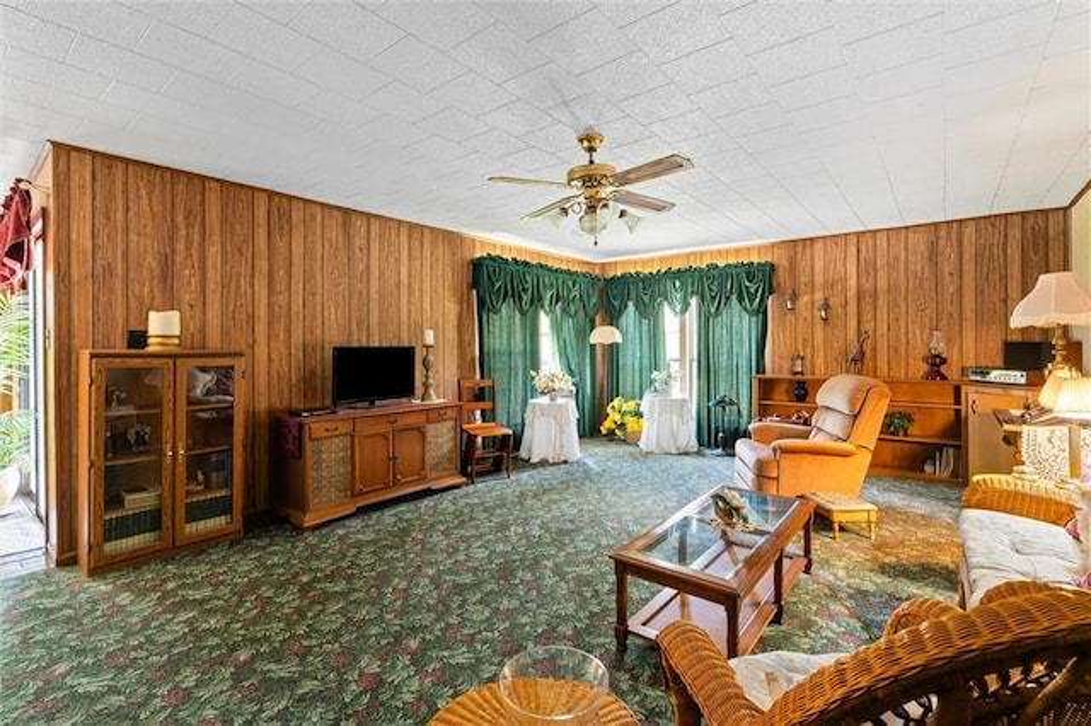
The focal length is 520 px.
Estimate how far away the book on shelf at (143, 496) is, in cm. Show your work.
Endpoints: (122, 501), (160, 494)
Actual size ≈ 24.8 cm
Size in the image = √((160 - 122)² + (501 - 494)²) = 39 px
Depth = focal length · actual size / size in the image = 520 · 24.8 / 39 = 330.7 cm
